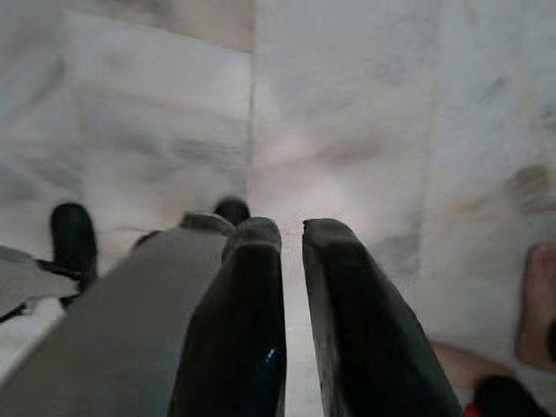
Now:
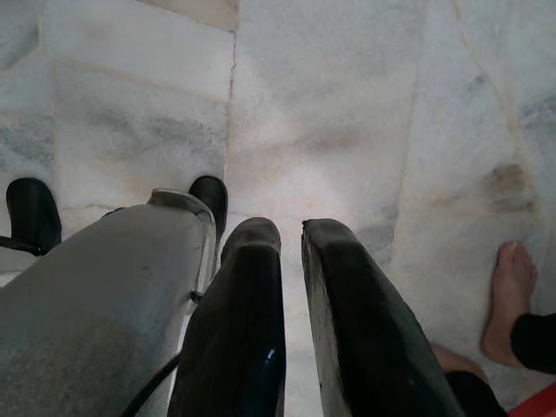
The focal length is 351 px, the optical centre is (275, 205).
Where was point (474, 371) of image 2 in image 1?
[509, 376]
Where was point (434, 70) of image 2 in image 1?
[452, 77]
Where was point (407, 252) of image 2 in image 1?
[434, 259]
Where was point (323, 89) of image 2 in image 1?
[342, 102]
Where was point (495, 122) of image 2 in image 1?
[517, 124]
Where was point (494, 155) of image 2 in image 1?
[518, 158]
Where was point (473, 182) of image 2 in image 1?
[497, 185]
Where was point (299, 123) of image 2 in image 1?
[319, 137]
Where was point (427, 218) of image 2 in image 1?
[453, 224]
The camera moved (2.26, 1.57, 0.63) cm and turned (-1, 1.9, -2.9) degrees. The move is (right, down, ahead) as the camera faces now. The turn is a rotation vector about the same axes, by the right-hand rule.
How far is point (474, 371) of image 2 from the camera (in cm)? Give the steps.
Match in image 1: (509, 376)
Lens distortion: small
With the camera's turn undone = (509, 376) rotated by (1, -1.9, 2.9) degrees = (482, 376)
Shift in x = 482 - 474 = 8 px, too small to triangulate
Depth by eye ≈ 69.3 cm
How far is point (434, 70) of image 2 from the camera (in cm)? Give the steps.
Match in image 1: (452, 77)
Lens distortion: small
With the camera's turn undone = (452, 77) rotated by (1, -1.9, 2.9) degrees = (445, 81)
Shift in x = 445 - 434 = 11 px
Pixels from centre = 445 - 275 = 170 px
Depth = (focal length × move right - pixels from centre × move ahead) / shift = (351 × 2.26 - 170 × 0.63) / 11 = (793.26 - 107.1) / 11 = 686.16 / 11 = 62.4 cm
